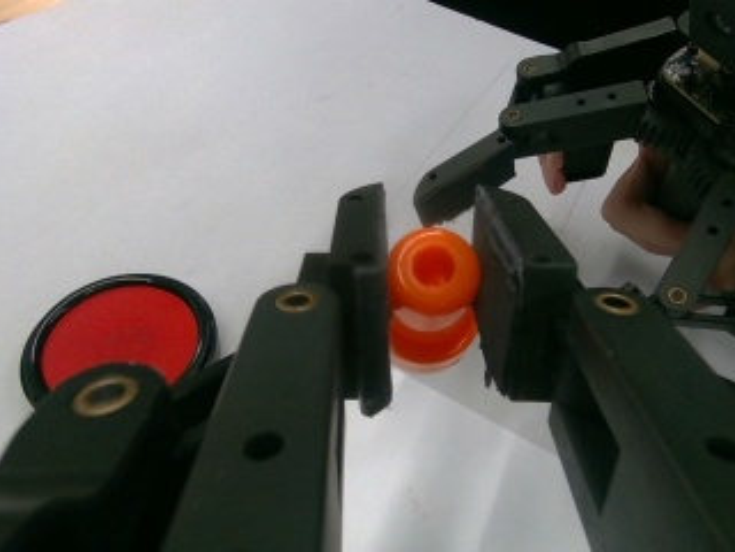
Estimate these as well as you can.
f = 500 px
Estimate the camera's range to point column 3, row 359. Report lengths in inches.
7.9 in
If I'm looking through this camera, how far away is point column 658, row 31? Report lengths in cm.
16.7 cm
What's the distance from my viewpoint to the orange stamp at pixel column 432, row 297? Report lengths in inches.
3.9 in
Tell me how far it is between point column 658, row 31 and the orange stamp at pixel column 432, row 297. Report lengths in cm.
14.3 cm
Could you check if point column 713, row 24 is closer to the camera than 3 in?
nope
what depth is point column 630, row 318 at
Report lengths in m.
0.071 m
